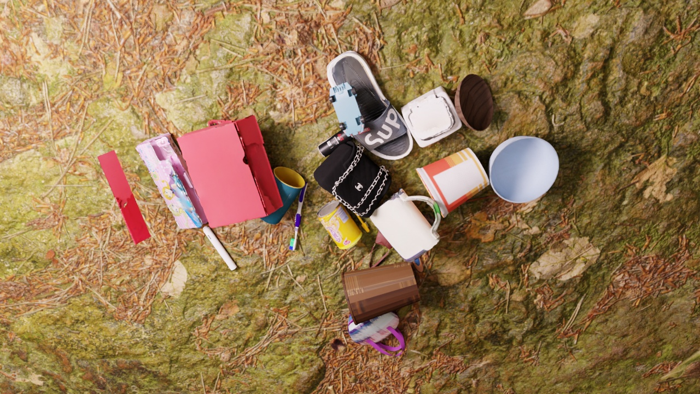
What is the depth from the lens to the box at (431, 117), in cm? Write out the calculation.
Edges: (408, 129), (453, 104)
Physical size across the line of sight ~ 10.9 cm
Apparent size = sqrt((453 - 408)**2 + (129 - 104)**2) = 51 px
Focal length ~ 500 px
Distance = focal length * physical size / apparent size = 500 * 10.9 / 51 = 106.9 cm
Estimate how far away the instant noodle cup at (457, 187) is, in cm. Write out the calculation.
Edges: (429, 194), (481, 164)
Physical size across the line of sight ~ 13.2 cm
Apparent size = sqrt((481 - 429)**2 + (194 - 164)**2) = 60 px
Distance = focal length * physical size / apparent size = 500 * 13.2 / 60 = 110.0 cm
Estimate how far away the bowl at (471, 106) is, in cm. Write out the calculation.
Edges: (474, 74), (474, 130)
Physical size across the line of sight ~ 11.8 cm
Apparent size = 130 - 74 = 56 px
Distance = focal length * physical size / apparent size = 500 * 11.8 / 56 = 105.4 cm
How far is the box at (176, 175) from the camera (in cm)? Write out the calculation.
Edges: (151, 138), (199, 227)
Physical size across the line of sight ~ 23.5 cm
Apparent size = sqrt((199 - 151)**2 + (227 - 138)**2) = 101 px
Distance = focal length * physical size / apparent size = 500 * 23.5 / 101 = 116.3 cm
